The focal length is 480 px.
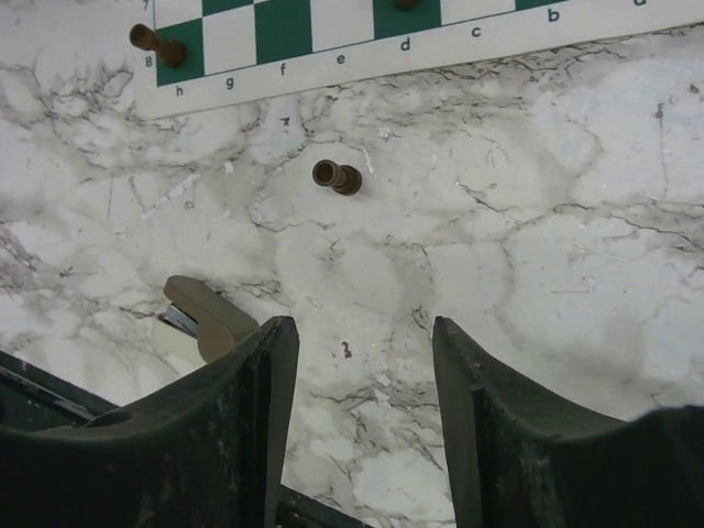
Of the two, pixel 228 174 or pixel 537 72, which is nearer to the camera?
pixel 537 72

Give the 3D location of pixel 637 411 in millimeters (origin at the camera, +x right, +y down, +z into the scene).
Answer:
(135, 70, 216)

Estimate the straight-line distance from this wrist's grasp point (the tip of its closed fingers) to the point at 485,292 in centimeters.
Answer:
11.3

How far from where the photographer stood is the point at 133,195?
326 mm

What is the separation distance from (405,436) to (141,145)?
0.816ft

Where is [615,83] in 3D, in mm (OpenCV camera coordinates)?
(124, -85, 217)

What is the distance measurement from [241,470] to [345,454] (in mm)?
194

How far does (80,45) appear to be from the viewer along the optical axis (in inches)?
13.41

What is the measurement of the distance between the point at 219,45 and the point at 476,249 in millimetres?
200

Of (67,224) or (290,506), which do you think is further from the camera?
(67,224)

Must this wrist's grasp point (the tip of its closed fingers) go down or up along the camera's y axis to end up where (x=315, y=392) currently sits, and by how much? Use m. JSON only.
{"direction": "down", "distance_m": 0.055}

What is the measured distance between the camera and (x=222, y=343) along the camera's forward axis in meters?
0.269

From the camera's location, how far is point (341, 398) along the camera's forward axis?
0.895 ft

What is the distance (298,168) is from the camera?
0.280 m

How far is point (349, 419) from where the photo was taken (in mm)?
271

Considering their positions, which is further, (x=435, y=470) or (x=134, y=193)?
(x=134, y=193)

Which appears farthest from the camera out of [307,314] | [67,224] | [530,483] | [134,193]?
[67,224]

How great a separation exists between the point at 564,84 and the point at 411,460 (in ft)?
0.687

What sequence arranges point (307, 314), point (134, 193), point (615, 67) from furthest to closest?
point (134, 193) > point (307, 314) > point (615, 67)

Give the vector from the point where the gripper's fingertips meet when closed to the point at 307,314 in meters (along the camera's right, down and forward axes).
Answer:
(-0.029, 0.009, 0.130)

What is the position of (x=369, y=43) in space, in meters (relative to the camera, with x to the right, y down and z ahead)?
(0.010, -0.120, 0.261)

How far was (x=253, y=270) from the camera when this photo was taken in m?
0.293

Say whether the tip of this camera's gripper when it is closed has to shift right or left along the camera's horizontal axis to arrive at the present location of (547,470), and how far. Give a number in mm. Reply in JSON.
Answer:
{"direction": "right", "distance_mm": 16}

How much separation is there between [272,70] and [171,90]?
7.4 centimetres

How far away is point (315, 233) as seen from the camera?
0.277m

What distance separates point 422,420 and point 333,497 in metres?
0.073

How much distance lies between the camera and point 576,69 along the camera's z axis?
223 mm
